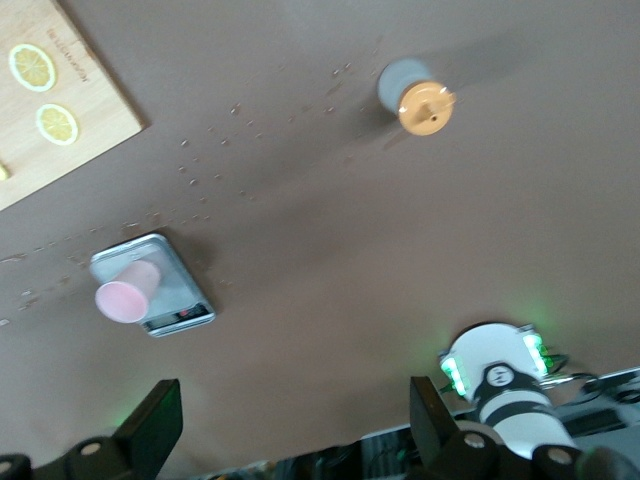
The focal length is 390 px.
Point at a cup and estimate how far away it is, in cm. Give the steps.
Pixel: (123, 299)
Endpoints: (107, 317), (157, 267)
Apparent size = sqrt((157 - 107)**2 + (317 - 267)**2) = 71 px
Physical size ~ 10.9 cm
Distance = focal length * physical size / apparent size = 390 * 10.9 / 71 = 59.9 cm
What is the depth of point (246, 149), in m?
0.587
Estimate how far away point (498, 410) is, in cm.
60.5
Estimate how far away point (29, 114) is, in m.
0.554
